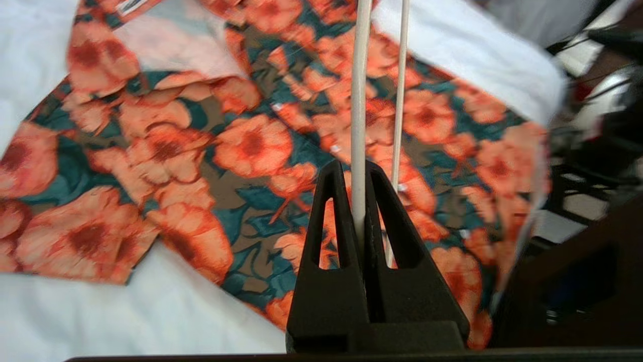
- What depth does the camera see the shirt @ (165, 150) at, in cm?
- 40.0cm
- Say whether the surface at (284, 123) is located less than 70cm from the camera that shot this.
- yes
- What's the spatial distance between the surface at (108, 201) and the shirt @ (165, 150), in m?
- 0.087m
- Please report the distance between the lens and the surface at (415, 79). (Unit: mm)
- 560mm
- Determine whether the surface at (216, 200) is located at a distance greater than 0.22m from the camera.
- yes
